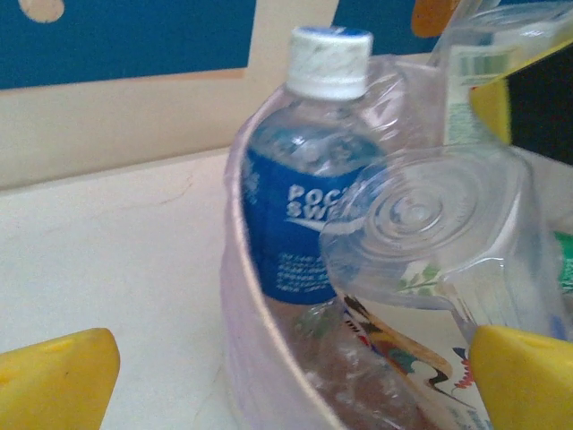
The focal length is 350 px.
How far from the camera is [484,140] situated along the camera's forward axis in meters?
0.21

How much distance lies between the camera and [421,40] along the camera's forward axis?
2.025 feet

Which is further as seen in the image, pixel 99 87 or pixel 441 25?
pixel 441 25

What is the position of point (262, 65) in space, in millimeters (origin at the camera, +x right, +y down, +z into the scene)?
(-35, -215, 509)

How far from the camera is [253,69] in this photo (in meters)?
0.51

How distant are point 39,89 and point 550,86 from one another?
18.54 inches

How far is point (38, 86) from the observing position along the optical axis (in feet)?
1.28

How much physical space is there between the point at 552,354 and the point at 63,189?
536 mm

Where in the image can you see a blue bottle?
[295,233]

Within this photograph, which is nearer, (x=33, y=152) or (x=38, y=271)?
(x=38, y=271)

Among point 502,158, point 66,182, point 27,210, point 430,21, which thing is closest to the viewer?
point 502,158

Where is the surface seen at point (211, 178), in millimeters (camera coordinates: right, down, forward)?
(-114, -54, 532)

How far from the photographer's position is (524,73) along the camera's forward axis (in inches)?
6.62

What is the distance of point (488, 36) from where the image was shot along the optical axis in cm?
19.0

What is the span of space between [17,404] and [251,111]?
1.795 feet

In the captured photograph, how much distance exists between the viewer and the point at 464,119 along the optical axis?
0.21 metres

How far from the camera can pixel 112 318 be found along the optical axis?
38.6 centimetres

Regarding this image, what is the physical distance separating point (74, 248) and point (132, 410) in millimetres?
202
